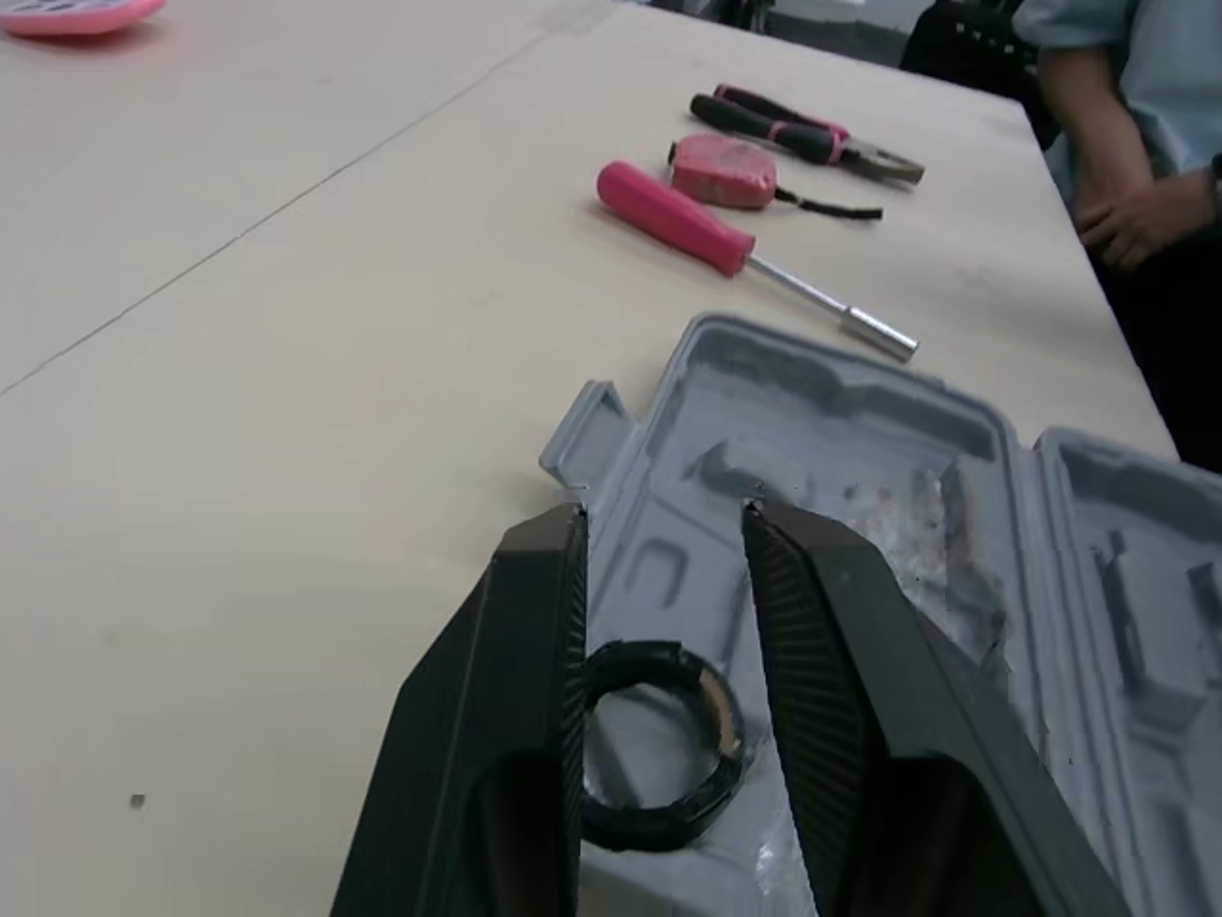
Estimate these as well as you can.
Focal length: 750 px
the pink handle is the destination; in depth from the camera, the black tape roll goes farther
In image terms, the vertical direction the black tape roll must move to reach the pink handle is up.
